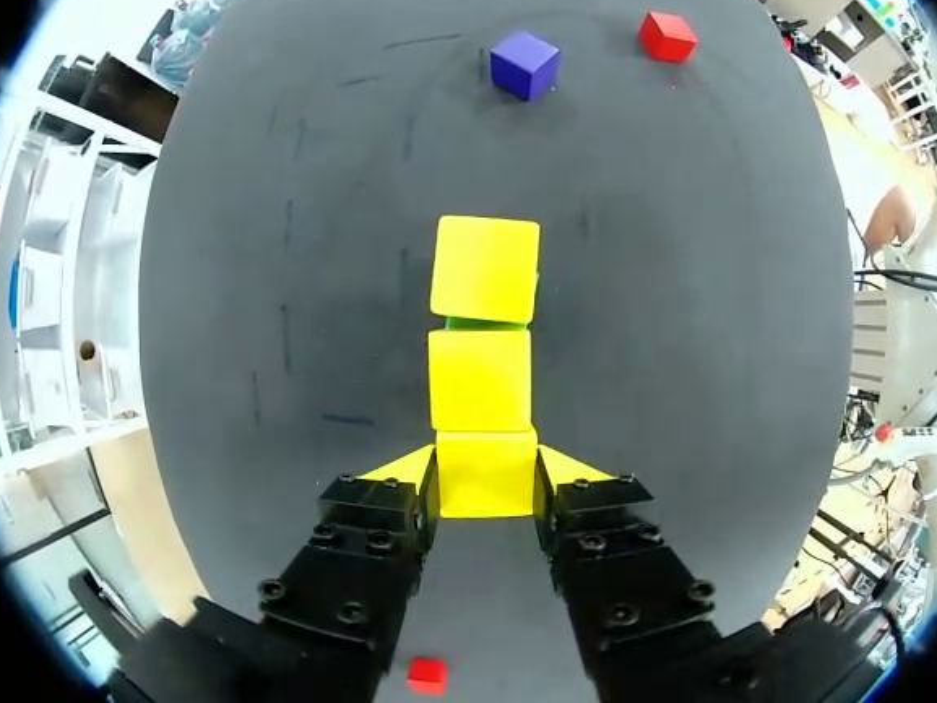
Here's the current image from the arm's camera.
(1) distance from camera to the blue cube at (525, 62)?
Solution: 15.3 cm.
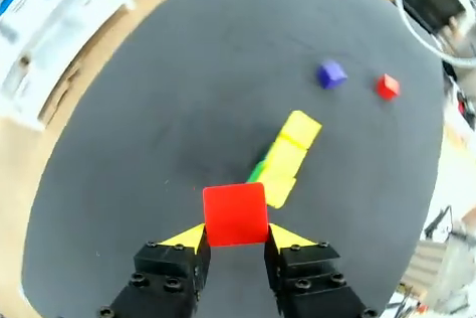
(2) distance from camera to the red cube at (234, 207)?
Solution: 10.3 cm.
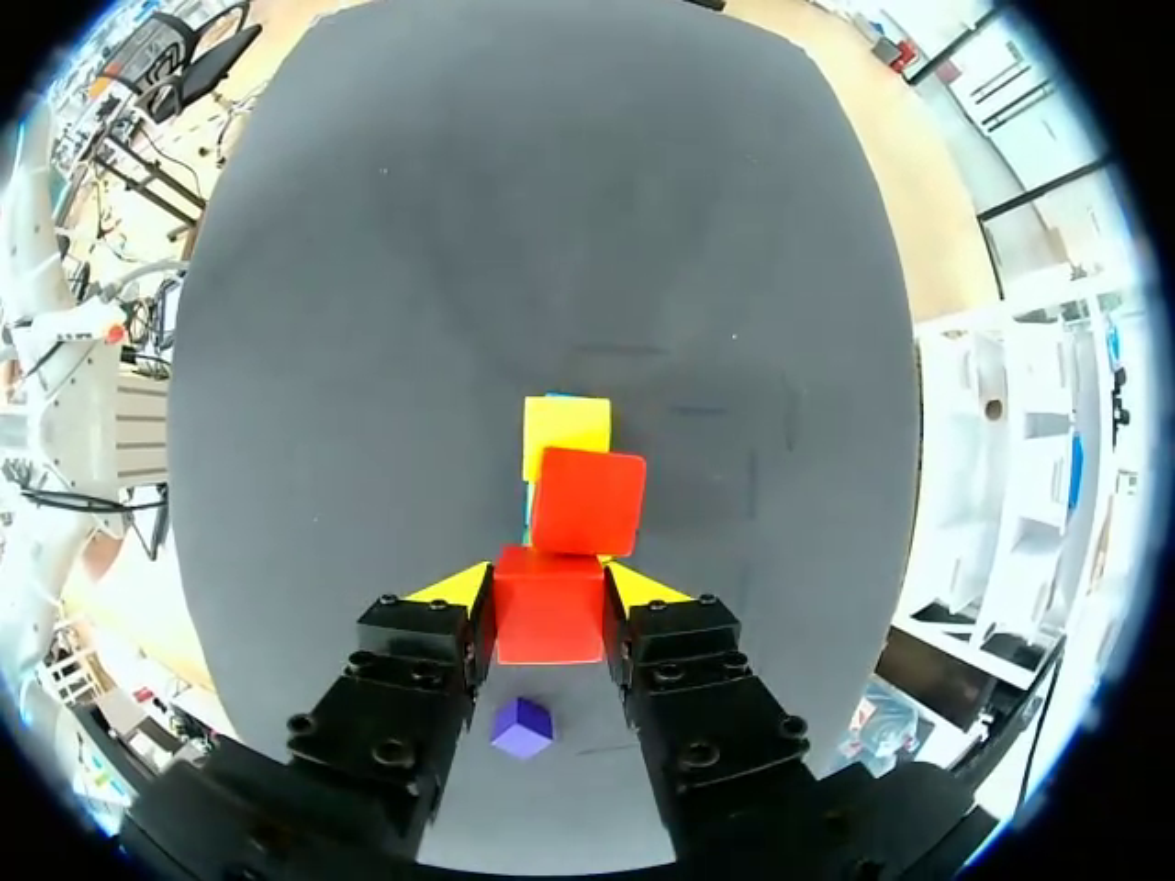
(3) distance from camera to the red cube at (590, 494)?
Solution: 10.6 cm.
